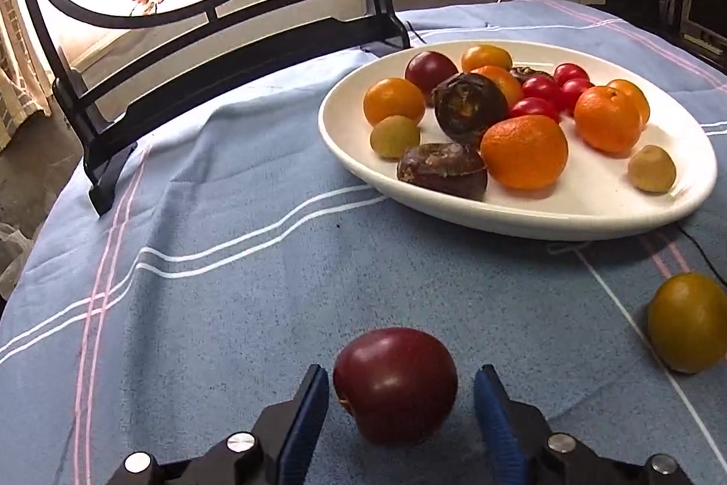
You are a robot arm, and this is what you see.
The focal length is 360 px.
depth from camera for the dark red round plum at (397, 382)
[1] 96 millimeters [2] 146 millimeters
[1]
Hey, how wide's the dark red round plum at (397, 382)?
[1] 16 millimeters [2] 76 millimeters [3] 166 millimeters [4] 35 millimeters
[4]
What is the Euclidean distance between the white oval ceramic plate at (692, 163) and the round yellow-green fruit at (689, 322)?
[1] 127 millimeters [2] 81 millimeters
[1]
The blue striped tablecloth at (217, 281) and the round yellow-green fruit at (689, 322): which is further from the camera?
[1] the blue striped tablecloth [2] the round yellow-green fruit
[1]
